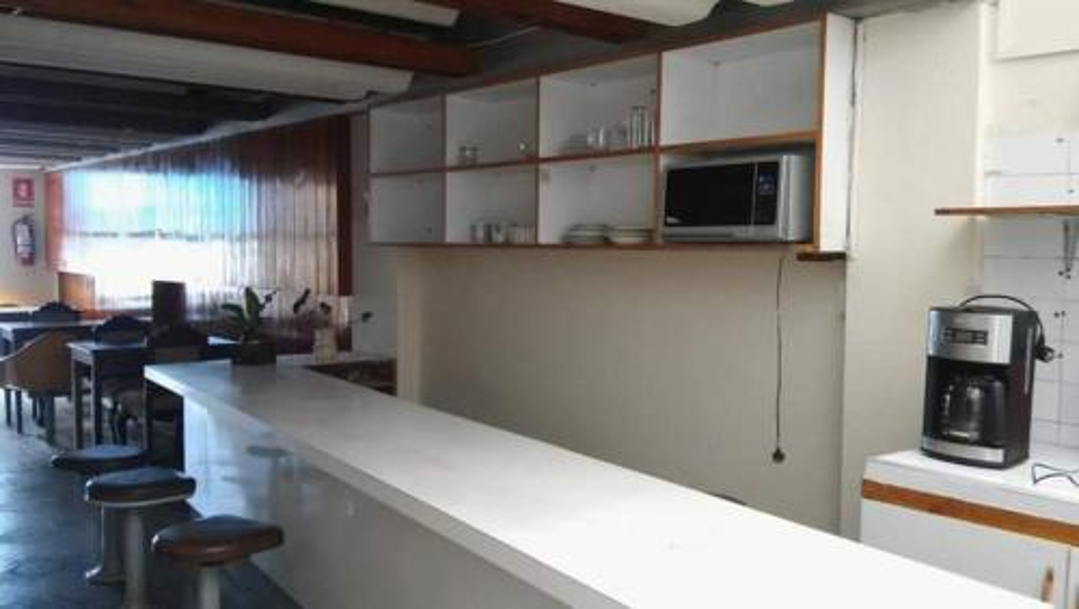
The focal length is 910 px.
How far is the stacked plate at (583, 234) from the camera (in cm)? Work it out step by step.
Opposite edges: (563, 236), (607, 236)
True size ≈ 17.7 cm
Size in pixels = 607 - 563 = 44 px
Distance = focal length * true size / size in pixels = 910 * 17.7 / 44 = 366.1 cm
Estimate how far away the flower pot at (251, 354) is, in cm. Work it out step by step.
Opposite edges: (233, 353), (275, 353)
True size ≈ 21.0 cm
Size in pixels = 275 - 233 = 42 px
Distance = focal length * true size / size in pixels = 910 * 21.0 / 42 = 455.0 cm
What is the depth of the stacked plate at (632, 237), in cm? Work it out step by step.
Opposite edges: (607, 236), (651, 236)
True size ≈ 16.9 cm
Size in pixels = 651 - 607 = 44 px
Distance = focal length * true size / size in pixels = 910 * 16.9 / 44 = 349.5 cm
